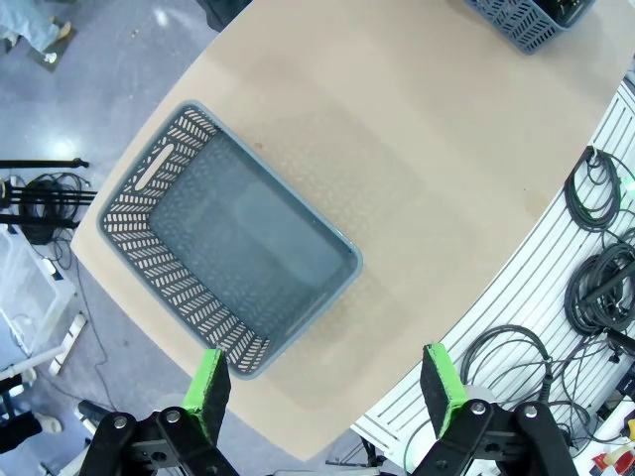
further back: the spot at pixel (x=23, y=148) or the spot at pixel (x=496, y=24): the spot at pixel (x=23, y=148)
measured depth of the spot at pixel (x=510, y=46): 47.9 centimeters
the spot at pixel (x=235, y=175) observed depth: 52.9 centimeters
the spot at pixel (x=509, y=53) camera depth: 48.0 centimeters
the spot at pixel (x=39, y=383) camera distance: 159.9 centimeters
